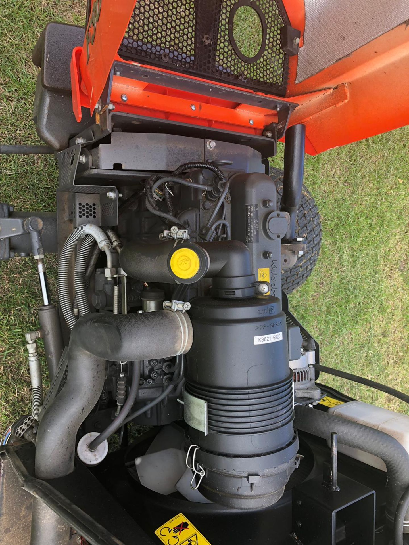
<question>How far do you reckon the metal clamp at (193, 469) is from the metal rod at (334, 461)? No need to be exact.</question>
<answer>Around 212 millimeters</answer>
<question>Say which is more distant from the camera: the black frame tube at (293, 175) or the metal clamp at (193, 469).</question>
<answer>The black frame tube</answer>
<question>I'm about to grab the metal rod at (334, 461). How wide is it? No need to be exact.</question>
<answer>Around 9 millimeters</answer>
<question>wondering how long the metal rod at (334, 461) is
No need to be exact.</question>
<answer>Around 90 millimeters</answer>
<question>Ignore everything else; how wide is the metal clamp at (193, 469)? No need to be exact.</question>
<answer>Around 20 millimeters</answer>
